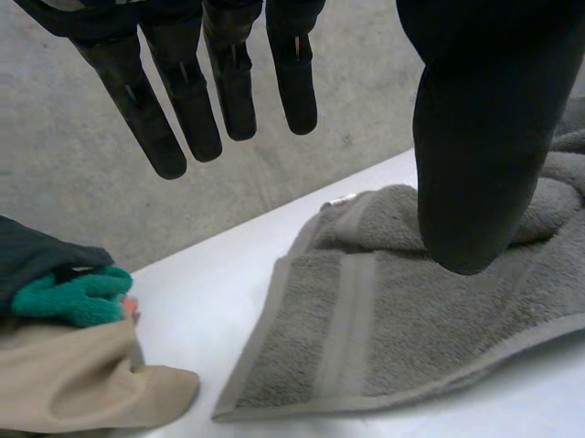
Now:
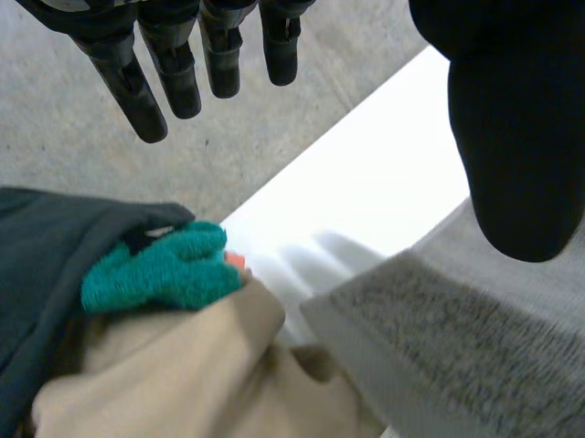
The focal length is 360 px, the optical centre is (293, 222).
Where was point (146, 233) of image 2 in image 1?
[73, 268]
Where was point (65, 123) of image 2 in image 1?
[37, 160]
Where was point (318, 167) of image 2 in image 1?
[224, 250]
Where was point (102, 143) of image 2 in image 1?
[62, 183]
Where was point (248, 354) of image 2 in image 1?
[103, 357]
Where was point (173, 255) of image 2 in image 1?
[83, 289]
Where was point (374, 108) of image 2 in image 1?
[281, 216]
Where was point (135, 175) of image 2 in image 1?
[79, 214]
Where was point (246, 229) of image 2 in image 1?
[153, 282]
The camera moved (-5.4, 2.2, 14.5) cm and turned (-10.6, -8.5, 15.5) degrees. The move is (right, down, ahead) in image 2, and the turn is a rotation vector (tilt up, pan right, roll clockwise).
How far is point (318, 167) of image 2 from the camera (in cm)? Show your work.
Match in image 1: (224, 250)
Lens distortion: small
With the camera's turn undone = (224, 250) rotated by (10.6, 8.5, -15.5) degrees = (279, 194)
Disparity in x = 279 − 318 = -39 px
Pixels from centre = 279 − 293 = -14 px
Depth = (focal length × move right − pixels from centre × move ahead) ÷ disparity = (360 × (-5.4) − (-14) × 14.5) ÷ (-39) = (-1944 − (-203)) ÷ (-39) = -1741 ÷ (-39) = 44.6 cm
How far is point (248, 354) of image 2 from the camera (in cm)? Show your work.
Match in image 1: (103, 357)
Lens distortion: small
With the camera's turn undone = (103, 357) rotated by (10.6, 8.5, -15.5) degrees = (204, 314)
Disparity in x = 204 − 248 = -44 px
Pixels from centre = 204 − 293 = -89 px
Depth = (focal length × move right − pixels from centre × move ahead) ÷ disparity = (360 × (-5.4) − (-89) × 14.5) ÷ (-44) = (-1944 − (-1290.5)) ÷ (-44) = -653.5 ÷ (-44) = 14.9 cm
